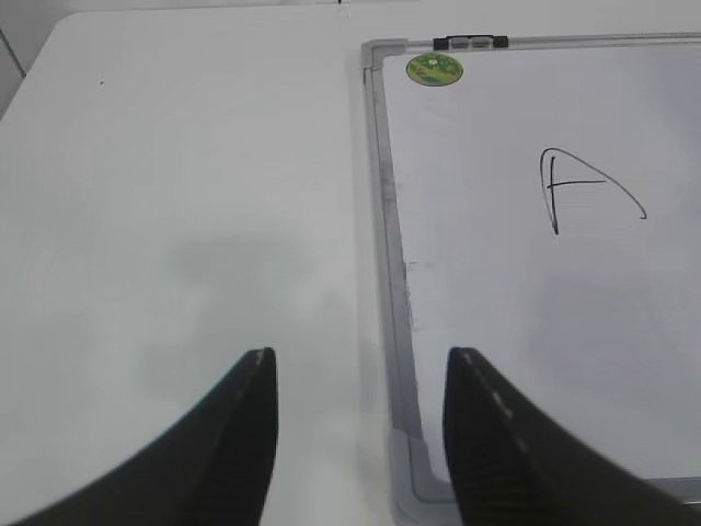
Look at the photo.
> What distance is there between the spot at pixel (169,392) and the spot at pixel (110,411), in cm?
3.5 cm.
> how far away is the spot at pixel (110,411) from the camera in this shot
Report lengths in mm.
327 mm.
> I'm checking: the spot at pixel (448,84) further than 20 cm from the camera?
Yes.
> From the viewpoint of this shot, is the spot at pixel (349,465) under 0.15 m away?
No.
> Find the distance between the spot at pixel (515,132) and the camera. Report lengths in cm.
47.5 cm.
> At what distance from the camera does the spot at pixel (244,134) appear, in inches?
19.0 in.
